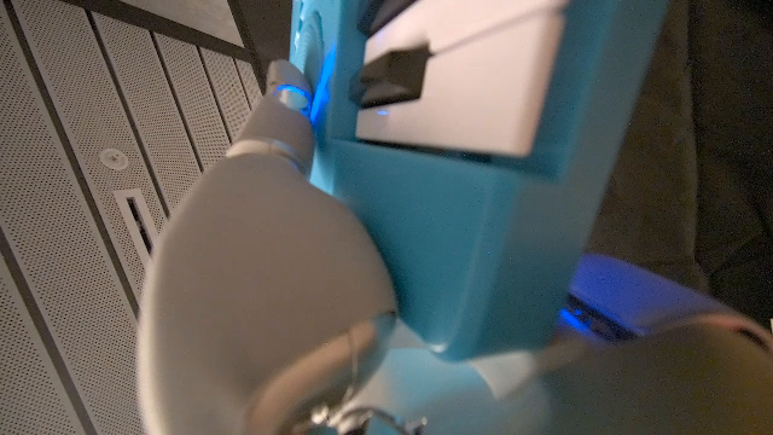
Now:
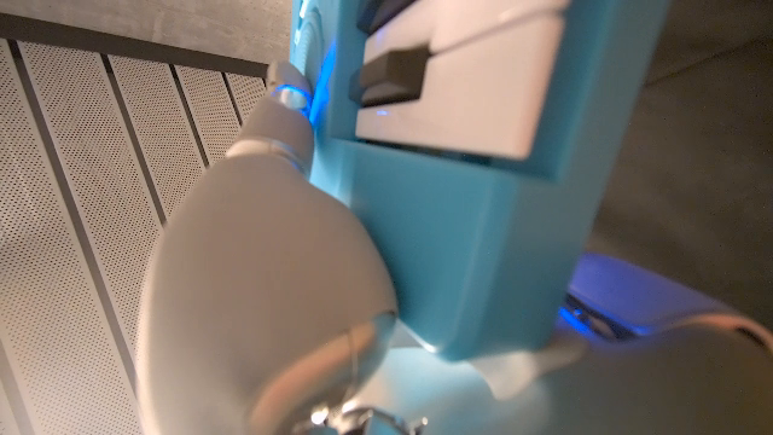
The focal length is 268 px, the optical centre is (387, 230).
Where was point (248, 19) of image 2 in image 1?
out of view
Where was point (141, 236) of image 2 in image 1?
out of view
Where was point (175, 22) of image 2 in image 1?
out of view
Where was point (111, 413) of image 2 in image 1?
out of view
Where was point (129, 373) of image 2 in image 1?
out of view
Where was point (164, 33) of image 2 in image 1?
out of view
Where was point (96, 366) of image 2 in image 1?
out of view
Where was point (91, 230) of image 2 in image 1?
out of view
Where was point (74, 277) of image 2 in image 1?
out of view
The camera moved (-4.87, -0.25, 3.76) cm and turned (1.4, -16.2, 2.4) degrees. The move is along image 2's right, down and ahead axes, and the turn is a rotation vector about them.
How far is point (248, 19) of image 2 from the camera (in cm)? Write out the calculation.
In image 1: out of view, so can't triangulate
Estimated depth: about 116.1 cm
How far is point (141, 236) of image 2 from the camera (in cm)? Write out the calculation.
In image 1: out of view, so can't triangulate
Estimated depth: about 89.8 cm
